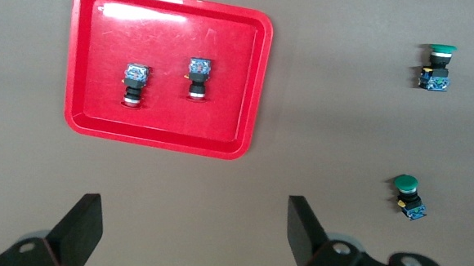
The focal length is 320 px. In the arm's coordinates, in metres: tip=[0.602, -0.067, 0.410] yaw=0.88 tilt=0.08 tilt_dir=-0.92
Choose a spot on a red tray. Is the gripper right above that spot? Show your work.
Red tray: at (229, 112)
Where the gripper would land: (213, 90)
Error right in the picture ≈ 0.027 m
Error up in the picture ≈ -0.041 m
Picture right, in the arm's axes = (cos(yaw), sin(yaw)) = (cos(0.88), sin(0.88)) = (0.637, 0.771)
Picture up, in the arm's axes = (-sin(yaw), cos(yaw)) = (-0.771, 0.637)
Move = error right × picture right + error up × picture up = 0.027 × (0.637, 0.771) + (-0.041) × (-0.771, 0.637) = (0.049, -0.005) m
New position = tip + move = (0.602, -0.067) + (0.049, -0.005) = (0.651, -0.072) m
Length of the move = √(0.049² + (-0.005)²) = 0.049 m
Lined up (within 0.02 m)? 0.049 ≥ 0.02, so no
